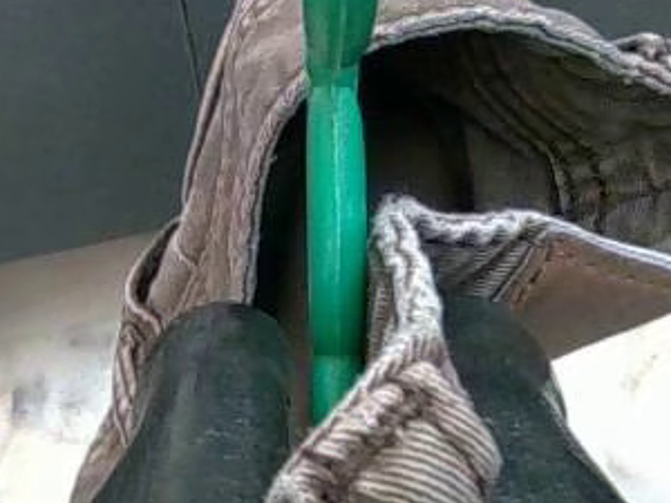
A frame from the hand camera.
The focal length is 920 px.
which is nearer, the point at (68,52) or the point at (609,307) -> The point at (609,307).
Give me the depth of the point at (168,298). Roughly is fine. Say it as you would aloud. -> Thirteen centimetres.
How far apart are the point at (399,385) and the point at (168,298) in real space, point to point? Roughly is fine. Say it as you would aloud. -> Seven centimetres.
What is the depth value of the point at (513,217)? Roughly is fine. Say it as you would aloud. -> Nine centimetres.
